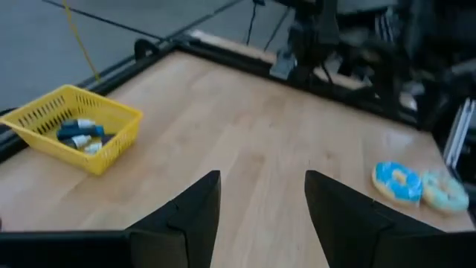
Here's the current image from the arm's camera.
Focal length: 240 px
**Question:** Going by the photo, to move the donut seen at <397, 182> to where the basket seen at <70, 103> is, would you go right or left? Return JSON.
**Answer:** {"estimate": "left"}

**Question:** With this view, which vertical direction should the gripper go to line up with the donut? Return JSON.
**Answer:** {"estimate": "down"}

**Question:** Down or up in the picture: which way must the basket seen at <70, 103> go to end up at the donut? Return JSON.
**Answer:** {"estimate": "down"}

